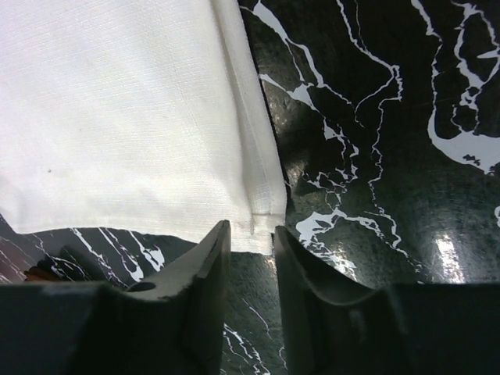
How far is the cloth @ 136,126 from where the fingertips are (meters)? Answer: 0.084
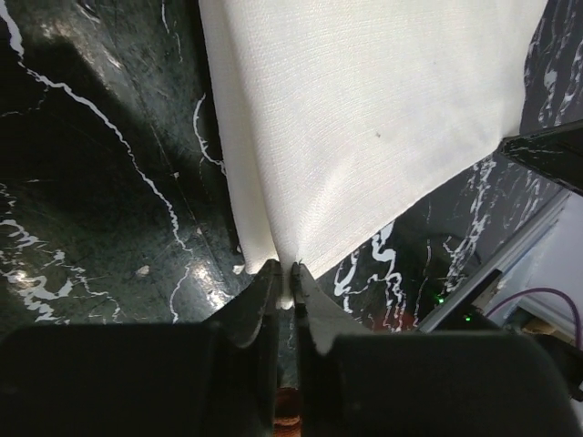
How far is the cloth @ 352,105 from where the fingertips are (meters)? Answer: 0.085
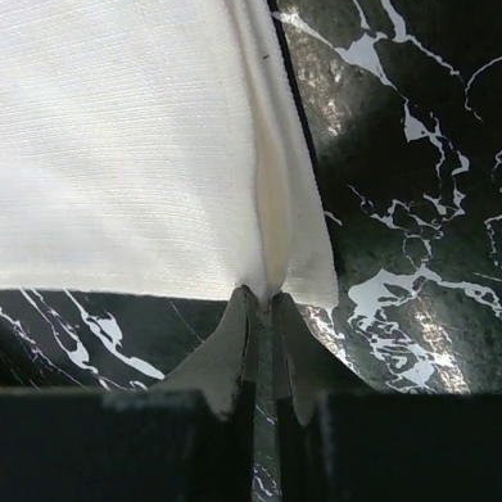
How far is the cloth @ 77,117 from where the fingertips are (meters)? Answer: 0.076
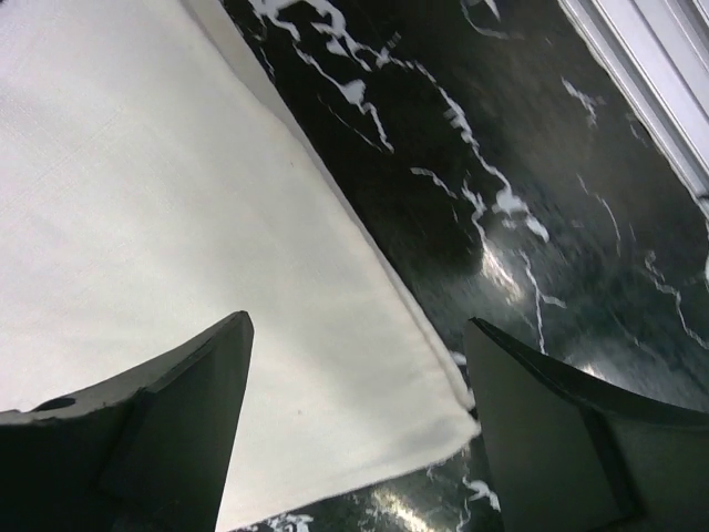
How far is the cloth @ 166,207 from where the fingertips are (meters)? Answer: 0.094
